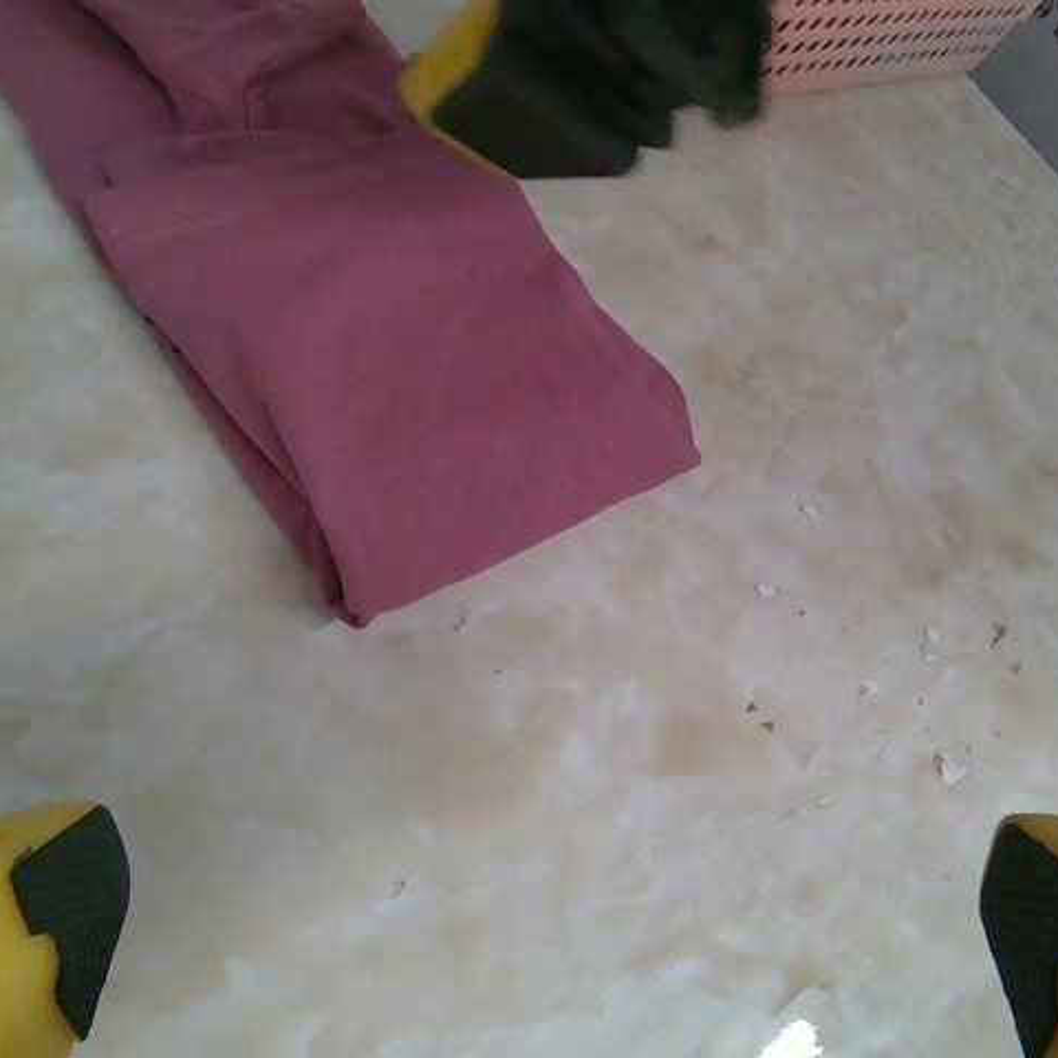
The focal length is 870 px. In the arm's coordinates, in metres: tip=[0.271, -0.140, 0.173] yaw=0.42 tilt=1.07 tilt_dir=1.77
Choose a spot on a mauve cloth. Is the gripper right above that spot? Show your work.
Mauve cloth: at (415, 384)
Where the gripper would land: (315, 984)
Error right in the image ~ 0.006 m
Error up in the image ~ 0.195 m
Image right, in the arm's axes = (cos(yaw), sin(yaw)) = (cos(0.42), sin(0.42)) = (0.913, 0.408)
Image up, in the arm's axes = (-sin(yaw), cos(yaw)) = (-0.408, 0.913)
Move = error right * image right + error up * image up = 0.006 * (0.913, 0.408) + 0.195 * (-0.408, 0.913) = (-0.074, 0.180) m
Goal = tip + move = (0.271, -0.140) + (-0.074, 0.180) = (0.197, 0.040) m
Distance to move = sqrt((-0.074)**2 + 0.180**2) = 0.195 m
Lined up (within 0.02 m)? 0.195 >= 0.02, so no
